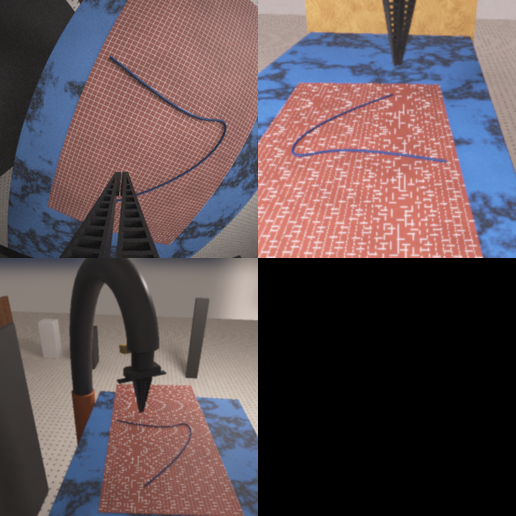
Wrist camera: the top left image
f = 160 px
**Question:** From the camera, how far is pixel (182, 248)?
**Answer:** The depth is 35.2 cm.

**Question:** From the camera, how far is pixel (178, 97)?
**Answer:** The depth is 25.2 cm.

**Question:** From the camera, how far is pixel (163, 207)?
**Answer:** The depth is 30.7 cm.

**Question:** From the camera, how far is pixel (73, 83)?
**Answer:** The depth is 24.8 cm.

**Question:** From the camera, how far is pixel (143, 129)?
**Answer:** The depth is 26.5 cm.

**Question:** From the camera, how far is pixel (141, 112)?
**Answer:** The depth is 25.8 cm.

